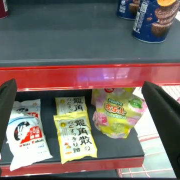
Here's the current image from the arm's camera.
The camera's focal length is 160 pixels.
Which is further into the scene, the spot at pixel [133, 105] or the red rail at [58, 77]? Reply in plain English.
Farther: the spot at pixel [133, 105]

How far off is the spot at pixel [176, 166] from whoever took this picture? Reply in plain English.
Roughly 9.6 centimeters.

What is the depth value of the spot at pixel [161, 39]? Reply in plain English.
I'd say 32.6 centimeters.

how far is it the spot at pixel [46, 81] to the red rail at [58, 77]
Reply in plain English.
Just about 2.0 centimeters.

